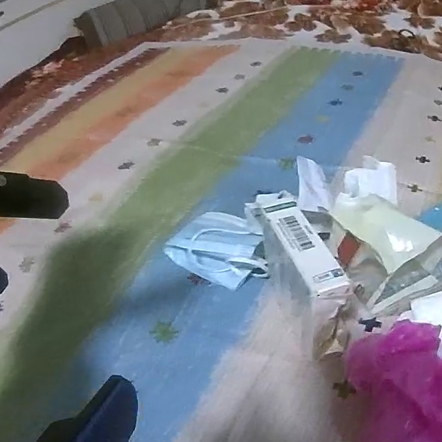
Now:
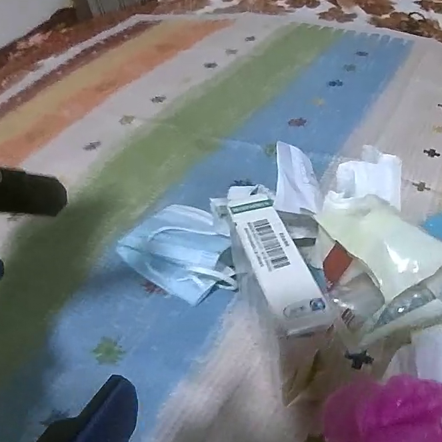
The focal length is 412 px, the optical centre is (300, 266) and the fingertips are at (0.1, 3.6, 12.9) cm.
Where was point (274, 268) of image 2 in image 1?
[303, 249]
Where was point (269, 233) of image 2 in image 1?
[296, 225]
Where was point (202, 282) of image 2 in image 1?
[240, 271]
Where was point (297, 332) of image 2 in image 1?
[324, 293]
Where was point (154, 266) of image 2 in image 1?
[198, 260]
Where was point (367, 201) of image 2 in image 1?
[370, 199]
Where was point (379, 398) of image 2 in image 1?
[387, 335]
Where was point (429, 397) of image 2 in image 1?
[425, 335]
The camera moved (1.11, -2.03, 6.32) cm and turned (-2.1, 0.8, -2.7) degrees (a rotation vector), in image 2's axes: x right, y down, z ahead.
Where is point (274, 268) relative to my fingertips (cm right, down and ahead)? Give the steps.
Match in image 1: (303, 249)
Lens distortion: small
Without the rotation = (303, 249) rotated by (2.1, -0.8, 2.7) degrees = (298, 234)
Shift in y = 234 − 268 = -34 px
Pixels from centre = 234 − 266 = -32 px
Depth = (focal length × move down − pixels from centre × move ahead) ÷ shift = (412 × (-2.03) − (-32) × 6.32) ÷ (-34) = (-836.36 − (-202.24)) ÷ (-34) = -634.12 ÷ (-34) = 18.7 cm
Right of the camera = (x − centre x) × depth ÷ focal length = (274 − 300) × 18.7 ÷ 412 = -1.2 cm
Down from the camera = (y − centre y) × depth ÷ focal length = (268 − 266) × 18.7 ÷ 412 = 0.1 cm
Offset = (right, down, depth) − fingertips = (-1.2, 0.1, 18.7) − (0.1, 3.6, 12.9) = (-1.3, -3.5, 5.8) cm
Between the fingers? no
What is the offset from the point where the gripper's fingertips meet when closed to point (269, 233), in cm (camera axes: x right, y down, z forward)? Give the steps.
Match in image 1: (296, 225)
Lens distortion: small
Without the rotation = (296, 225) rotated by (2.1, -0.8, 2.7) degrees = (293, 209)
Shift in x = 293 − 269 = 24 px
Pixels from centre = 293 − 300 = -7 px
Depth = (focal length × move right − pixels from centre × move ahead) ÷ shift = (412 × 1.11 − (-7) × 6.32) ÷ 24 = (457.32 − (-44.24)) ÷ 24 = 501.56 ÷ 24 = 20.9 cm
Right of the camera = (x − centre x) × depth ÷ focal length = (269 − 300) × 20.9 ÷ 412 = -1.6 cm
Down from the camera = (y − centre y) × depth ÷ focal length = (233 − 266) × 20.9 ÷ 412 = -1.7 cm
Offset = (right, down, depth) − fingertips = (-1.6, -1.7, 20.9) − (0.1, 3.6, 12.9) = (-1.7, -5.3, 8.0) cm
Between the fingers? no
